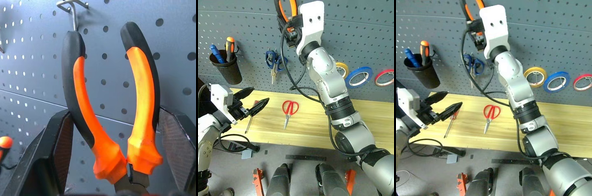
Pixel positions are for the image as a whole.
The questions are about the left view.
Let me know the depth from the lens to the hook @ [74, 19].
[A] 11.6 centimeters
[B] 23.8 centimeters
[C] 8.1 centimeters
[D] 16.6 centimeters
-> D
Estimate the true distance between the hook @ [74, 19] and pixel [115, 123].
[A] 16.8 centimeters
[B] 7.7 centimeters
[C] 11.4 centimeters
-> C
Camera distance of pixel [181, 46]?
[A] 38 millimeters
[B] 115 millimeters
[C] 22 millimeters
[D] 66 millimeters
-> B
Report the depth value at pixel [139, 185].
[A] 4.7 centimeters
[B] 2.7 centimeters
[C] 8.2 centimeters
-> C
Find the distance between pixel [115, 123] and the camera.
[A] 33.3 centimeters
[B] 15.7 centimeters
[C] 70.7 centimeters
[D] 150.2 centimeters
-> B
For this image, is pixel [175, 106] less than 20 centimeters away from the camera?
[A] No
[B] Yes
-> B
